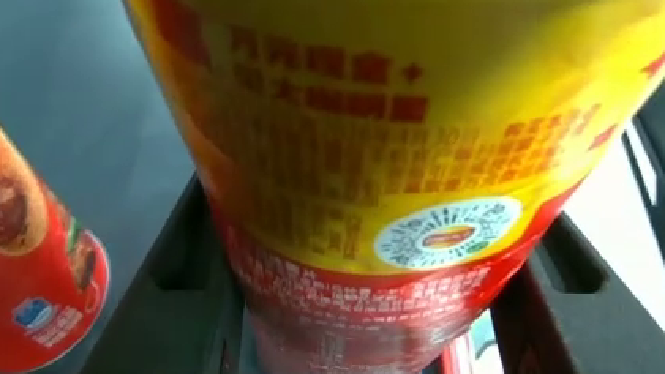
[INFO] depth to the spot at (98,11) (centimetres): 31.9
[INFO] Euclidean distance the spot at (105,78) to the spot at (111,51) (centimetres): 2.2
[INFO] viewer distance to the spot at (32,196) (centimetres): 16.4
